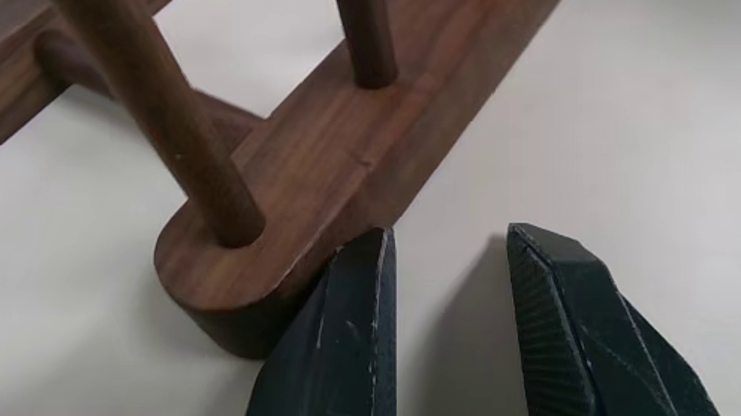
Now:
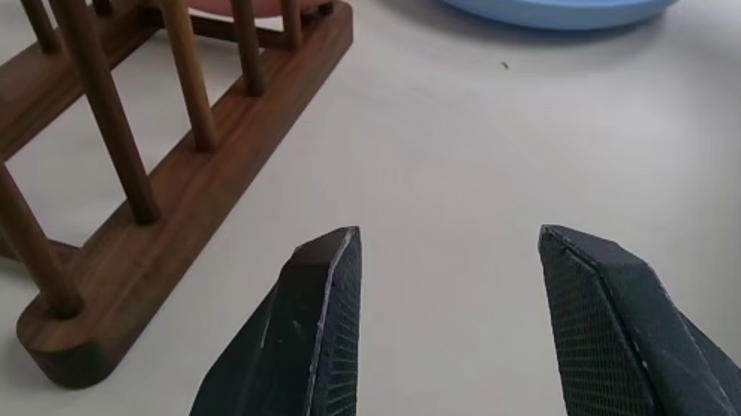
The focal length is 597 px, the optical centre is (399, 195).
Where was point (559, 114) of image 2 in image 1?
out of view
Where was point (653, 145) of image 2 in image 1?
out of view
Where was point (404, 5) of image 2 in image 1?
out of view
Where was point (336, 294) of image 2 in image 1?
on the gripper
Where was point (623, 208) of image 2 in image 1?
out of view
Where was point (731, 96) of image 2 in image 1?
out of view
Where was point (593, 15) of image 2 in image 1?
out of view
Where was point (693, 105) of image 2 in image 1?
out of view
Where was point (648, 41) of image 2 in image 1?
out of view
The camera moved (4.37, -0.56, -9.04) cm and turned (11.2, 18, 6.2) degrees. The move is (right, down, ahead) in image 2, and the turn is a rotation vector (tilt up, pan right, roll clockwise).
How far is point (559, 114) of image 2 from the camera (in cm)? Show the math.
Same point in image 1: out of view, so can't triangulate
Depth ≈ 28.4 cm
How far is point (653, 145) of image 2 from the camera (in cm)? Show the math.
Same point in image 1: out of view, so can't triangulate
Depth ≈ 27.1 cm
